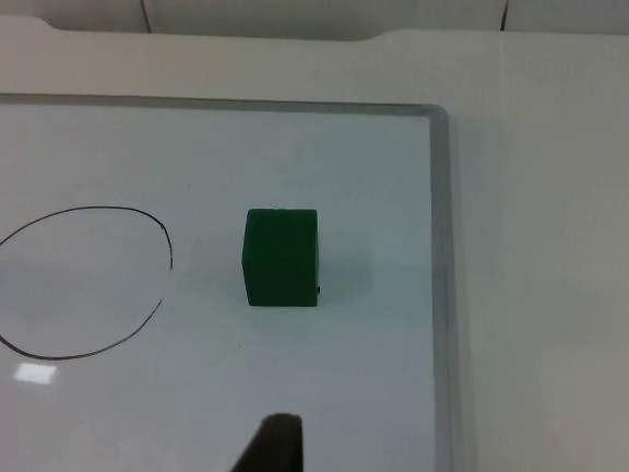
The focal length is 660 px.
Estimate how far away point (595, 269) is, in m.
0.492
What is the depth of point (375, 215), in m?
0.529
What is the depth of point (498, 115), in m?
0.612
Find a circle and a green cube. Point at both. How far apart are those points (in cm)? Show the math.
Circle: pixel (75, 279), depth ≈ 49.4 cm
Green cube: pixel (280, 246), depth ≈ 43.9 cm
Offset in the image plane ≈ 15.6 cm
Depth offset = 49.4 − 43.9 = 5.5 cm
Distance = √(offset in the image plane² + depth offset²) = √(15.6² + 5.5²) = 16.5 cm
